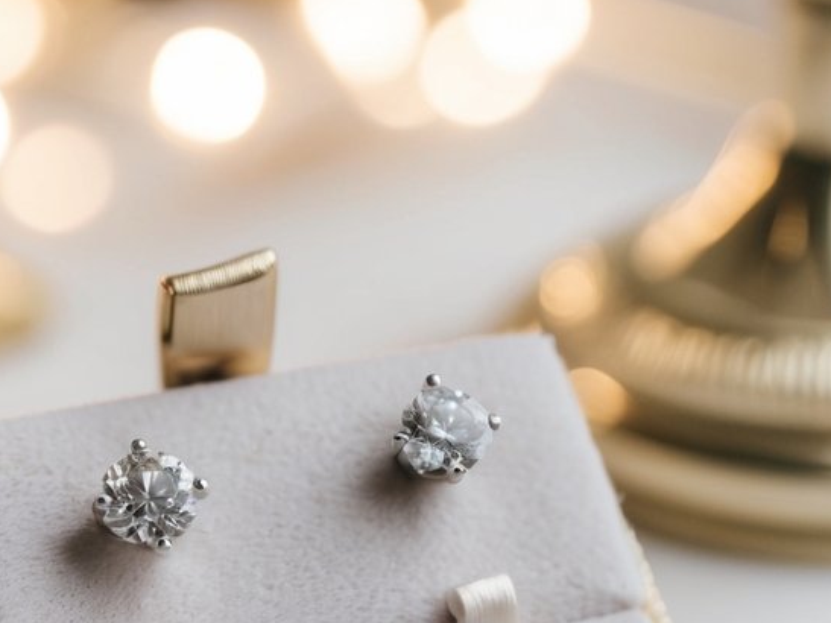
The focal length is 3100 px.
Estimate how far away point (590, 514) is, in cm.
19.4
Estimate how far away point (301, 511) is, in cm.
19.0
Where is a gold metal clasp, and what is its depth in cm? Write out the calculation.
Position in the image: (218, 319)
Opposite edges: (163, 383), (274, 251)
Apparent span = sqrt((274 - 163)^2 + (383 - 251)^2) = 172 px
True span: about 1.1 cm
Depth = focal length * true span / apparent span = 3100 * 1.1 / 172 = 19.8 cm
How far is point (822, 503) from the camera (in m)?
0.240
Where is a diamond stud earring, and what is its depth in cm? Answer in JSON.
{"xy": [149, 497], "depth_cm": 18.3}
